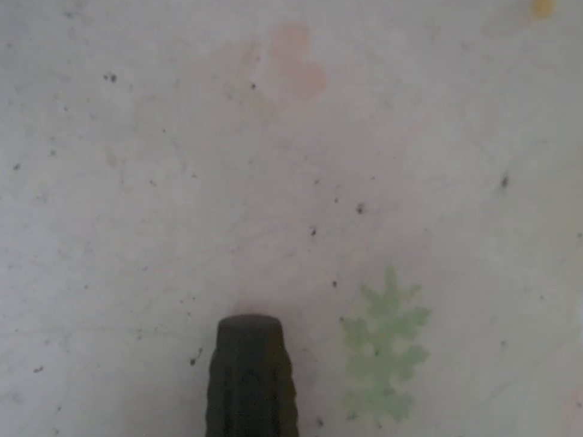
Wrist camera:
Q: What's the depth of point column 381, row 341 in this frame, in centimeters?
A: 10 centimeters
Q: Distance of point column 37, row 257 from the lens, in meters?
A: 0.09 meters
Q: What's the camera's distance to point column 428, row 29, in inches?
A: 4 inches
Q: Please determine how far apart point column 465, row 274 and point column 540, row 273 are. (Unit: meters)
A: 0.02 meters
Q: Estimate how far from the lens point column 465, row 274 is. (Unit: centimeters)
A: 10 centimeters
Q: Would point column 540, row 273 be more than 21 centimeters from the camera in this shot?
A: Nope
